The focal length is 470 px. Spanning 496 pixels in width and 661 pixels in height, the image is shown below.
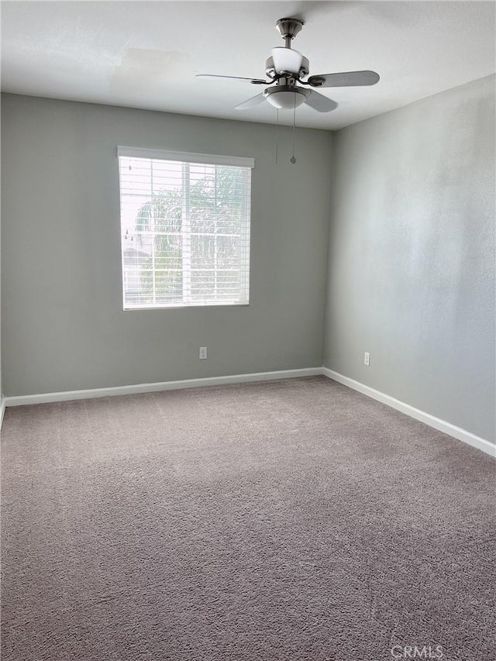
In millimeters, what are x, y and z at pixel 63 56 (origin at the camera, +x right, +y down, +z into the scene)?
(-1088, -1622, 2779)

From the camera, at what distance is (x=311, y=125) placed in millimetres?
4422

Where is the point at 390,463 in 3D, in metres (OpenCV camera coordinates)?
(0.92, 0.85, 3.03)

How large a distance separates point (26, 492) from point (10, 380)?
1552 mm

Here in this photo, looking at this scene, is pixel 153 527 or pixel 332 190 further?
pixel 332 190

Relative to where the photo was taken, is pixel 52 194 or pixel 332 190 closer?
pixel 52 194

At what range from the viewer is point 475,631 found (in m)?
1.71

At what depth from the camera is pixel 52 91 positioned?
350cm

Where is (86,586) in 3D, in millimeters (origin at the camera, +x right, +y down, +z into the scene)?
(-652, 1032, 1896)

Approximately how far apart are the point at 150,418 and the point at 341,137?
321 centimetres

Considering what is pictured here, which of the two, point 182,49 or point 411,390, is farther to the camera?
point 411,390

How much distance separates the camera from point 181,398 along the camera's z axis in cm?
418

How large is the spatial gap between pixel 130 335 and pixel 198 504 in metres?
2.09

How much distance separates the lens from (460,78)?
3104mm

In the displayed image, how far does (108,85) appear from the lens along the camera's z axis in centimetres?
334

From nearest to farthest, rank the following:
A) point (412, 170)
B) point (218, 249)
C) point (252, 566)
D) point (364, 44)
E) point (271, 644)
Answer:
point (271, 644) < point (252, 566) < point (364, 44) < point (412, 170) < point (218, 249)

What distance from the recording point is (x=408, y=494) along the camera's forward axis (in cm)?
266

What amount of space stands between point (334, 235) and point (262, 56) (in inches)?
89.0

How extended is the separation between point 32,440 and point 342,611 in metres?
2.38

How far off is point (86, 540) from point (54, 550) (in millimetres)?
140

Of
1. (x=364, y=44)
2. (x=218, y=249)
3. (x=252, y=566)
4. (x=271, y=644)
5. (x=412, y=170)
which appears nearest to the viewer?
(x=271, y=644)

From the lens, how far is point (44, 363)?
3.95 metres

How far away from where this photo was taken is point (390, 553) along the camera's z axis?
2.14 metres
